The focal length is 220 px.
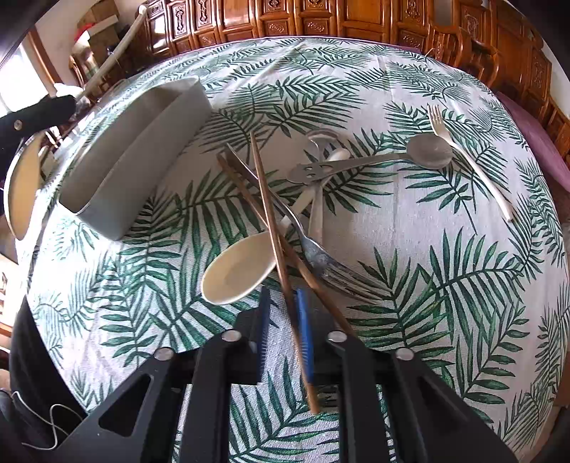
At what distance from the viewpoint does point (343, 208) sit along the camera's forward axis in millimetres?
153

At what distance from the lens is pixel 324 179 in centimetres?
15.8

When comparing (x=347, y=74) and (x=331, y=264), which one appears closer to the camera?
(x=331, y=264)

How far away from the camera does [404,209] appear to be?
14.6cm

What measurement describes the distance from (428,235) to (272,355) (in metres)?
0.134

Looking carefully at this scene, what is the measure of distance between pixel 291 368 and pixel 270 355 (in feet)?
0.048

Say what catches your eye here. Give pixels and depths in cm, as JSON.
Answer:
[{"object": "palm-leaf tablecloth", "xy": [410, 221], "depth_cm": 14.2}, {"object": "grey rectangular plastic bin", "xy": [143, 150], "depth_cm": 15.9}, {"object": "metal fork", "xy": [321, 256], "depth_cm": 12.9}, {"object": "cream plastic spoon", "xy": [235, 271], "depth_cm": 13.1}, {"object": "brown wooden chopstick", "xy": [274, 228], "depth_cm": 14.0}]

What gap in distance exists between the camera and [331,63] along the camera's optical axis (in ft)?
0.908

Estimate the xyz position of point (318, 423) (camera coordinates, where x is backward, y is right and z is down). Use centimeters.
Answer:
(-9.4, 2.0, 10.7)

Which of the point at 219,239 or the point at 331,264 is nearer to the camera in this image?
the point at 331,264

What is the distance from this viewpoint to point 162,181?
0.635ft

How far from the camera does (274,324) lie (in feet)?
0.410

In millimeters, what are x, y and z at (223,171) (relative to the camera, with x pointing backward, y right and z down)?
(-185, -54, -61)

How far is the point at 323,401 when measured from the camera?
100mm

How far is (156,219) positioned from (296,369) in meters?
0.165

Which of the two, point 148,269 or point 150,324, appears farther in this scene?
point 148,269

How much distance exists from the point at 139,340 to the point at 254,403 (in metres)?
0.098

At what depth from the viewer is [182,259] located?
0.152 meters
